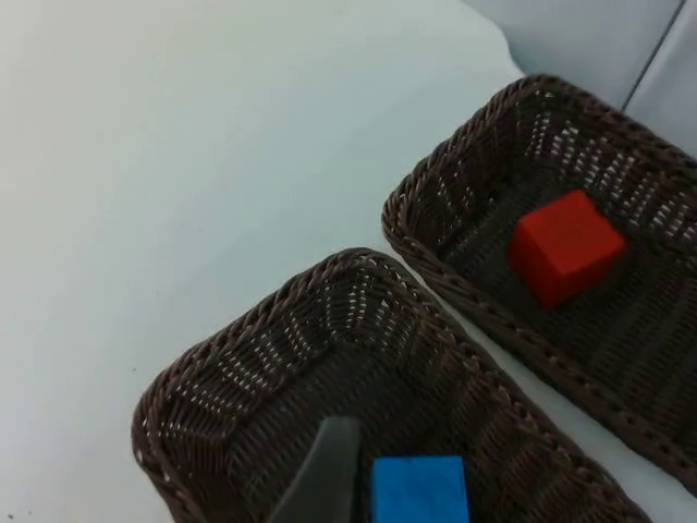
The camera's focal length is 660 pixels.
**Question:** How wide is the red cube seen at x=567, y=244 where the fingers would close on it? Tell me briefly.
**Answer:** About 6.5 cm, judging by the image.

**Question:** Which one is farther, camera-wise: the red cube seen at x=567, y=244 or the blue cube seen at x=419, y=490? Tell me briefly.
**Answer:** That's the red cube.

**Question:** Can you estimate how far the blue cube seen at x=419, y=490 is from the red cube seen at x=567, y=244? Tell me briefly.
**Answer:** My estimate is 18.1 cm.

